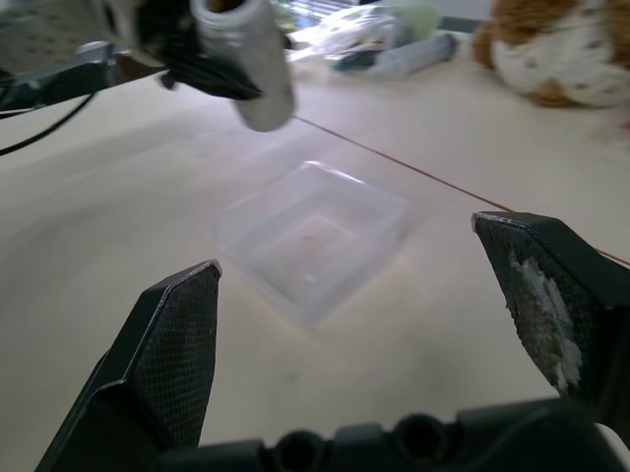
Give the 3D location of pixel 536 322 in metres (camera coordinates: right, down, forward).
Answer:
(0.043, 0.017, 0.073)

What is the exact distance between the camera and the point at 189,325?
0.258 ft

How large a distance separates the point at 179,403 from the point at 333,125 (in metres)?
0.38

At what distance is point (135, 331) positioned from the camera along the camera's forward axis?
6.6 cm

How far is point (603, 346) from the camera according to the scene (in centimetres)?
5.8

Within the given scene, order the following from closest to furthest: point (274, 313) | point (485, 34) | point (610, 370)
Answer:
1. point (610, 370)
2. point (274, 313)
3. point (485, 34)

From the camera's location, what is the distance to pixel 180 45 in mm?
230

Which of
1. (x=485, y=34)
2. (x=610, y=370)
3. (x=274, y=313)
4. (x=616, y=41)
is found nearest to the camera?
(x=610, y=370)

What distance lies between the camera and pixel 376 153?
14.24 inches

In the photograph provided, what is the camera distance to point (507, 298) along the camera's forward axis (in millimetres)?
85

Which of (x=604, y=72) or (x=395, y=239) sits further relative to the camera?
(x=604, y=72)

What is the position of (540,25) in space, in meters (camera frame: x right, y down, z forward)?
(0.229, -0.211, 0.379)

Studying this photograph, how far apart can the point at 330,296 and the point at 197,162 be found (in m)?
0.22

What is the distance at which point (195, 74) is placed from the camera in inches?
9.44

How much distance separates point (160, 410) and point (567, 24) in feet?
1.52

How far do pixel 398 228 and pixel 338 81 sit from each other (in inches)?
12.77

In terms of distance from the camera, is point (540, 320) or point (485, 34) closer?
point (540, 320)

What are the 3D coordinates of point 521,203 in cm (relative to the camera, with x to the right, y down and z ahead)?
(16.1, -2.5, 29.3)

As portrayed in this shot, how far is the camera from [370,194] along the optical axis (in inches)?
12.04

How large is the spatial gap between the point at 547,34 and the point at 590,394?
434mm

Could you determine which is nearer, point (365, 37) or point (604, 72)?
point (604, 72)

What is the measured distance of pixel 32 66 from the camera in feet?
0.85

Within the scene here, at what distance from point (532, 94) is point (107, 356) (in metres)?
0.50
